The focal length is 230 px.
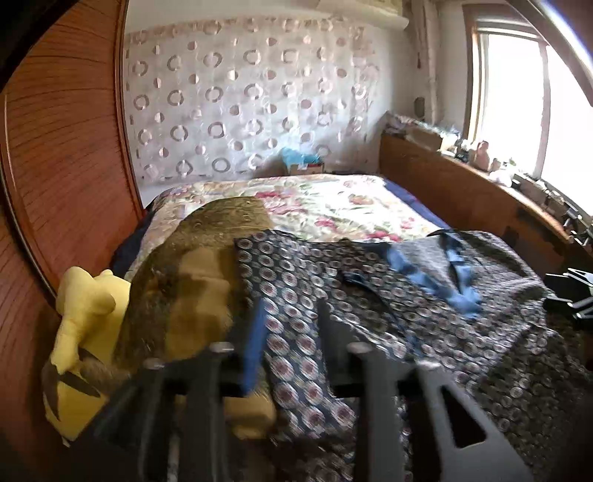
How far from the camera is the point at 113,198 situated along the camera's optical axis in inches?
28.21

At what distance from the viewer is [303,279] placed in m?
0.247

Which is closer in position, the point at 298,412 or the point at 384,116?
the point at 298,412

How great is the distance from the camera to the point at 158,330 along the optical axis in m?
0.169

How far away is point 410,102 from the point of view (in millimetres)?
1804

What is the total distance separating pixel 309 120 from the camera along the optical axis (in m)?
1.779

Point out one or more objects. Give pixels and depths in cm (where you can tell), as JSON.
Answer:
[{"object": "yellow toy", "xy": [87, 307]}, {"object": "patterned shirt", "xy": [370, 296], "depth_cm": 25.2}, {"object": "pillow", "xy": [196, 281], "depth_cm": 20.0}]

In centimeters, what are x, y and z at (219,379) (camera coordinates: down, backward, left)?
(4.3, -6.4, 2.3)

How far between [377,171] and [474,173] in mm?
1147

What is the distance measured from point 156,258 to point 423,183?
6.416ft

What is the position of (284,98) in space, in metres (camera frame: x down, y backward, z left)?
(-1.264, -1.624, 0.052)

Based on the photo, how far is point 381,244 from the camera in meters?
0.331

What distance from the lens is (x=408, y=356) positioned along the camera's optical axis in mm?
181

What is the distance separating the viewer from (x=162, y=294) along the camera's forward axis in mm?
201

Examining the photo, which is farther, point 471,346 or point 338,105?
point 338,105

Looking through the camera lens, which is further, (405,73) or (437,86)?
(405,73)

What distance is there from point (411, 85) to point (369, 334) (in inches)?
102.77

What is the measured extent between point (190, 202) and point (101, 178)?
471 mm
